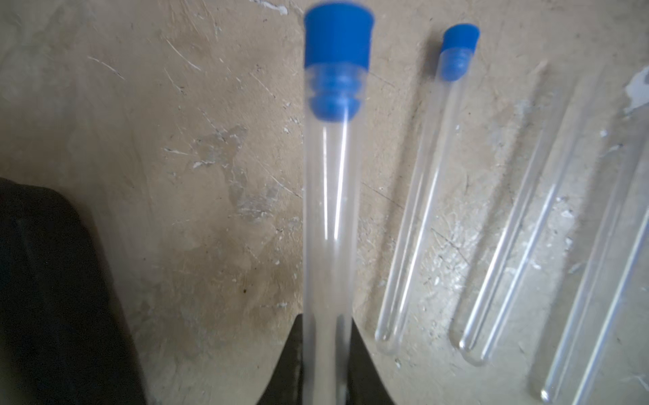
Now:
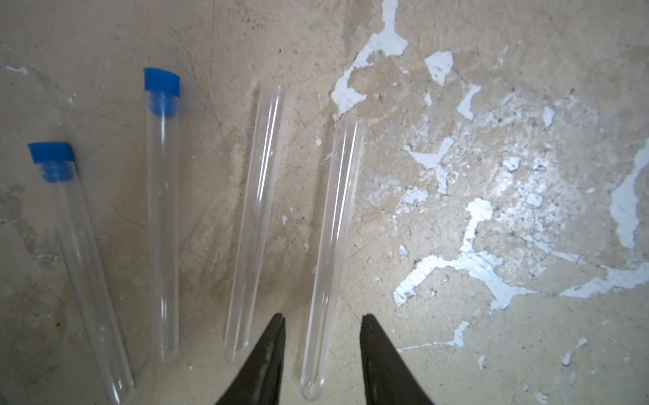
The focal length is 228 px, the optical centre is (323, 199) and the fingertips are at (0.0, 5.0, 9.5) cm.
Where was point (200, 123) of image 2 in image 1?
[474, 93]
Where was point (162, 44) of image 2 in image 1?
[448, 8]
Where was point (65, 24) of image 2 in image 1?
out of view
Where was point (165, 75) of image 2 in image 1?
[474, 34]
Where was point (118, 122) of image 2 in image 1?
[379, 78]
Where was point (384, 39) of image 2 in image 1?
out of view
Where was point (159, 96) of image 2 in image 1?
[463, 54]
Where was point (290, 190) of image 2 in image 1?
[561, 178]
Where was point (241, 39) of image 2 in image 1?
[537, 17]
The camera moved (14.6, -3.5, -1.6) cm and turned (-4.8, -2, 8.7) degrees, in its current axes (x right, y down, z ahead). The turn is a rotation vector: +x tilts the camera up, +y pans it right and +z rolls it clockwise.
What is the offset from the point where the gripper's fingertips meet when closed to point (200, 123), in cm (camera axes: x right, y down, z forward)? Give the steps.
Match in image 1: (474, 93)
Lens distortion: small
With the camera's turn undone = (474, 93) rotated by (4.8, 2, -8.7) degrees = (473, 42)
Disparity in x = 473 - 200 = 273 px
Pixels from centre = 473 - 323 = 150 px
Depth = (focal length * move right - pixels from centre * move ahead) / disparity = (228 * 14.6 - 150 * (-1.6)) / 273 = (3328.8 - (-240)) / 273 = 3568.8 / 273 = 13.1 cm
Right of the camera ≈ -7.1 cm
Down from the camera ≈ -4.1 cm
From the fingertips = (right, down, depth) - fingertips = (-7.1, -4.1, 13.1) - (0.0, 5.0, 9.5) = (-7.1, -9.1, 3.6) cm
Is that point where the fingertips would close? no
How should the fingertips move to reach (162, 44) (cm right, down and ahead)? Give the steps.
Match in image 1: (448, 8)
Lens distortion: small
With the camera's turn undone = (448, 8) rotated by (4.8, 2, -8.7) degrees = (434, -51)
Disparity in x = 434 - 162 = 272 px
Pixels from centre = 434 - 323 = 111 px
Depth = (focal length * move right - pixels from centre * move ahead) / disparity = (228 * 14.6 - 111 * (-1.6)) / 272 = (3328.8 - (-177.6)) / 272 = 3506.4 / 272 = 12.9 cm
Right of the camera ≈ -9.2 cm
Down from the camera ≈ -8.3 cm
From the fingertips = (right, down, depth) - fingertips = (-9.2, -8.3, 12.9) - (0.0, 5.0, 9.5) = (-9.2, -13.3, 3.4) cm
Is that point where the fingertips would close? no
